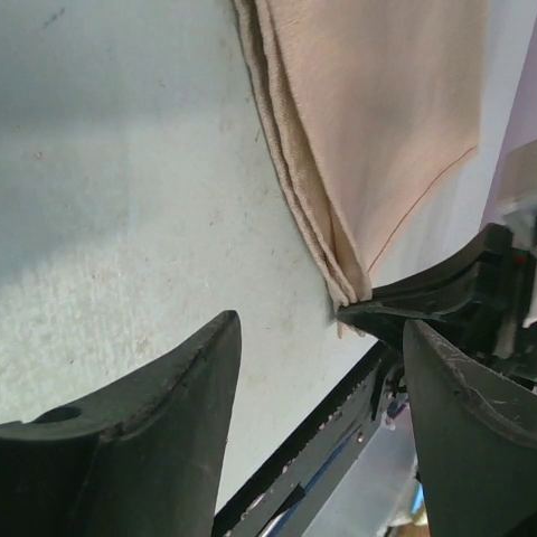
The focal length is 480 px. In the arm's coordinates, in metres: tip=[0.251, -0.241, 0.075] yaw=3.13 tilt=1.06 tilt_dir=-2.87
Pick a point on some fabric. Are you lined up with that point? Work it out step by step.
Fabric: at (365, 66)
Where the gripper would land if lowered straight down: (160, 263)
Error right in the picture ≈ 0.158 m
Error up in the picture ≈ 0.037 m
Picture right, in the arm's axes = (cos(yaw), sin(yaw)) = (cos(3.13), sin(3.13)) = (-1.000, 0.012)
Picture up, in the arm's axes = (-sin(yaw), cos(yaw)) = (-0.012, -1.000)
Move = error right * picture right + error up * picture up = 0.158 * (-1.000, 0.012) + 0.037 * (-0.012, -1.000) = (-0.158, -0.035) m
New position = tip + move = (0.251, -0.241) + (-0.158, -0.035) = (0.093, -0.276) m
Length of the move = sqrt((-0.158)^2 + (-0.035)^2) = 0.162 m
Lined up (within 0.02 m)? 0.162 >= 0.02, so no
